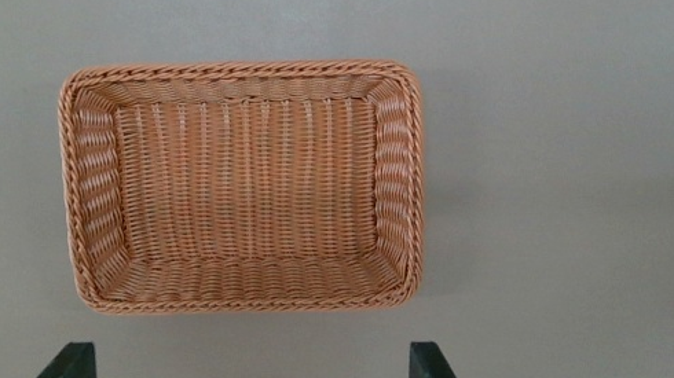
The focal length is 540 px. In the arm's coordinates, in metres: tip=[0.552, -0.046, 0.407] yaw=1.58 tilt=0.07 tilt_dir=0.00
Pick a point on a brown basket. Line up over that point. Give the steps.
Brown basket: pixel (233, 184)
Going straight down, the gripper lands at: (278, 153)
Gap right in the picture ≈ -0.047 m
Gap up in the picture ≈ -0.033 m
Picture right, in the arm's axes = (cos(yaw), sin(yaw)) = (cos(1.58), sin(1.58)) = (-0.009, 1.000)
Picture up, in the arm's axes = (-sin(yaw), cos(yaw)) = (-1.000, -0.009)
Move = gap right × picture right + gap up × picture up = -0.047 × (-0.009, 1.000) + (-0.033) × (-1.000, -0.009) = (0.033, -0.047) m
Goal = tip + move = (0.552, -0.046) + (0.033, -0.047) = (0.585, -0.093) m
Distance to move = √(0.033² + (-0.047)²) = 0.057 m
Lined up already (within 0.02 m)? 0.057 ≥ 0.02, so no
